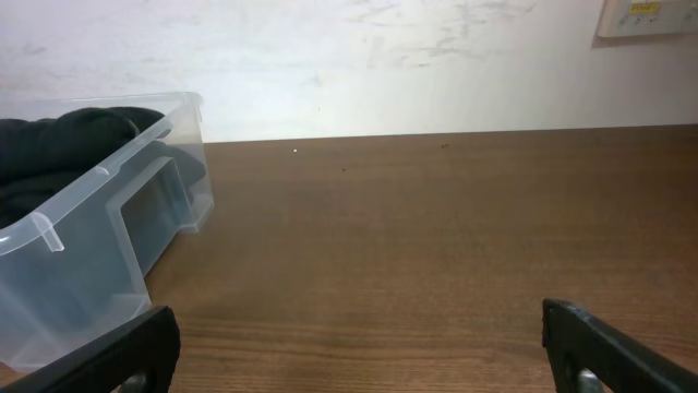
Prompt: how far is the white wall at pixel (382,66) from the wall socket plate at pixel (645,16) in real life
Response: 36.6 cm

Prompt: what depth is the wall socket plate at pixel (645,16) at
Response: 48.5 cm

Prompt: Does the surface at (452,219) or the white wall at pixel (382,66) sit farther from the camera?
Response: The white wall at pixel (382,66)

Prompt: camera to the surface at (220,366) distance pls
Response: 26.1 cm

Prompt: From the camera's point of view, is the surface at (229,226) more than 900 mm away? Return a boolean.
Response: False

